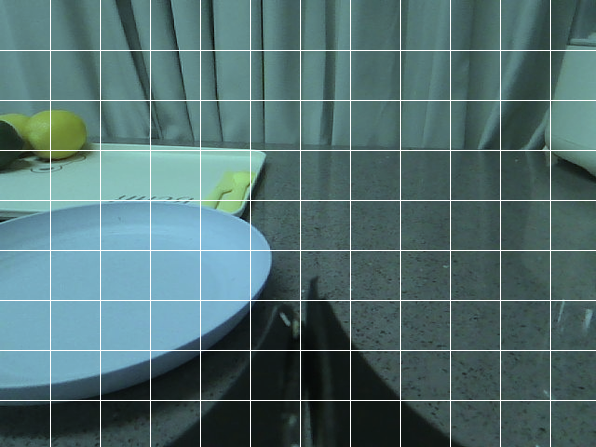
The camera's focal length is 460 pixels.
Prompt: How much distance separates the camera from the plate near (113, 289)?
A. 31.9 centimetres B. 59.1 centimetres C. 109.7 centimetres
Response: A

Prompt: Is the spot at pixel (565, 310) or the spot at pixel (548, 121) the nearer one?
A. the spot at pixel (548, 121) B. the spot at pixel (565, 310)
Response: B

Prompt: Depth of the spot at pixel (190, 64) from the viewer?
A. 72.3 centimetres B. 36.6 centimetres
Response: A

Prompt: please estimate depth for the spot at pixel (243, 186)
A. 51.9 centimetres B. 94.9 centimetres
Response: A

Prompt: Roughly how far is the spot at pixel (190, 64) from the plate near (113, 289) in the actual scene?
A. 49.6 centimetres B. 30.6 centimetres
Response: A

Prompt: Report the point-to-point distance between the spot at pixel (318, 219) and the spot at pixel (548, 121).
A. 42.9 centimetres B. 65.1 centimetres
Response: A

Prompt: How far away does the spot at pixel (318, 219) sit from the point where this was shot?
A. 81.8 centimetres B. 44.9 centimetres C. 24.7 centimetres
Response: B

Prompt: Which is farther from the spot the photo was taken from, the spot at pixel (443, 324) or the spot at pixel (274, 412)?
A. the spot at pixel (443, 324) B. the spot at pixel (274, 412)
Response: A

